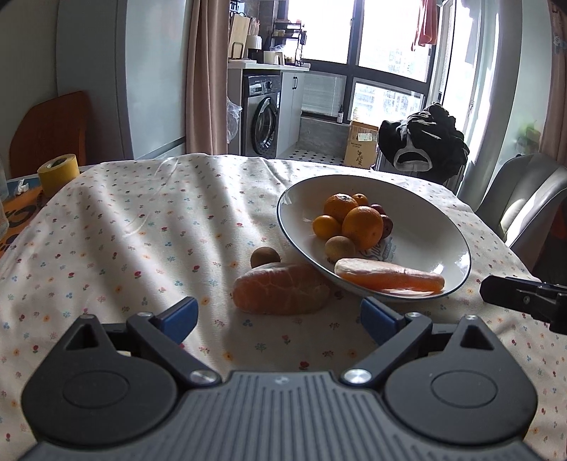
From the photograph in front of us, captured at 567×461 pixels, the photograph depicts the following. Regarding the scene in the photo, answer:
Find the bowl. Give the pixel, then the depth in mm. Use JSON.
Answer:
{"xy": [456, 244], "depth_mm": 239}

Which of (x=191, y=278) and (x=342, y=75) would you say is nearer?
(x=191, y=278)

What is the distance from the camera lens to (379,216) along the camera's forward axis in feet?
0.796

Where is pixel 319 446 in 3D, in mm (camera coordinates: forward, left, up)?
(38, -8, -39)

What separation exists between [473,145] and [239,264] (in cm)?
138.7

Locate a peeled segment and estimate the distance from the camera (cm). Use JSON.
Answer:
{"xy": [388, 276], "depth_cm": 17.9}

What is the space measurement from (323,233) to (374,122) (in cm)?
265.8

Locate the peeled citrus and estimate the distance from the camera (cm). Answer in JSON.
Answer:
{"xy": [280, 292], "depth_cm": 19.0}

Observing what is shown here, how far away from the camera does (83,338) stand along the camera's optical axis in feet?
0.229

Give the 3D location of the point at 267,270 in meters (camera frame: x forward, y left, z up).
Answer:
(0.194, 0.009, -0.025)

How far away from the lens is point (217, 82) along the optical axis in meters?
1.038

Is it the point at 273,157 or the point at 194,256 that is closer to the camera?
the point at 194,256

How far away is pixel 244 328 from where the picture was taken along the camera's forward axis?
0.183 metres

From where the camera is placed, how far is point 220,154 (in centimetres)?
126.0

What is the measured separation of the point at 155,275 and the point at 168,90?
96.0cm

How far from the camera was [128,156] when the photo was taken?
2.655 feet

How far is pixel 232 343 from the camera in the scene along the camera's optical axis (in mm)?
171

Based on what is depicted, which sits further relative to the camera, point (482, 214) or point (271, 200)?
point (482, 214)

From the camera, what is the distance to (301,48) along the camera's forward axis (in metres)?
2.160

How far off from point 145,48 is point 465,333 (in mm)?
1051
